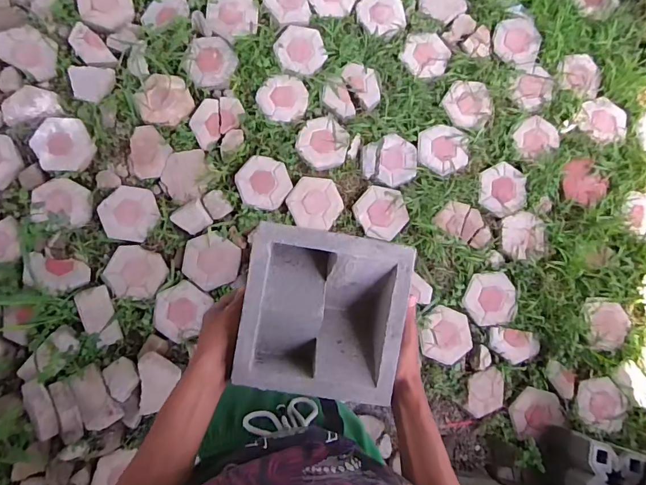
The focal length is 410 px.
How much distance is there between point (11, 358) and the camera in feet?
4.55

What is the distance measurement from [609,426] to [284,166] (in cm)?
153.9

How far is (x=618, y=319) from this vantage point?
1.59m

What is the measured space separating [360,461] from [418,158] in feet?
4.46

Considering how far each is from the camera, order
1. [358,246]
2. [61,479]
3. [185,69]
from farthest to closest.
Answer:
[185,69] > [61,479] > [358,246]

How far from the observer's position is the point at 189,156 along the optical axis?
1.55 metres

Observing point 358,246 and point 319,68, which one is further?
point 319,68

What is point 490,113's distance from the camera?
1.64 m

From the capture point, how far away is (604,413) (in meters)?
1.54

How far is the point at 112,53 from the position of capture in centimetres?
154.8

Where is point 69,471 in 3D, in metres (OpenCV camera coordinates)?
(-0.817, 0.735, 1.331)

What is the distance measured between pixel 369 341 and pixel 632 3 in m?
2.01

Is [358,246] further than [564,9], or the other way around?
[564,9]

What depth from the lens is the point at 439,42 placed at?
1.68 metres

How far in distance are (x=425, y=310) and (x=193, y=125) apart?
3.667ft

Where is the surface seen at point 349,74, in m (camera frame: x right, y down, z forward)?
(0.104, -0.666, 1.630)

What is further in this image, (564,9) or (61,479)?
(564,9)

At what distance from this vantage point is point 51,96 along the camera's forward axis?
1.53m

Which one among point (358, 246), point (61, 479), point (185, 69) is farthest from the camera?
point (185, 69)

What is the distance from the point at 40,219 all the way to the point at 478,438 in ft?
5.79

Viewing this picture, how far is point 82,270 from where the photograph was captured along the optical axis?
4.764 ft

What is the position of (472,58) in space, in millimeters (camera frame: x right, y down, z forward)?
(605, -745, 1667)

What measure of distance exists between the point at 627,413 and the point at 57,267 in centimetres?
210.9
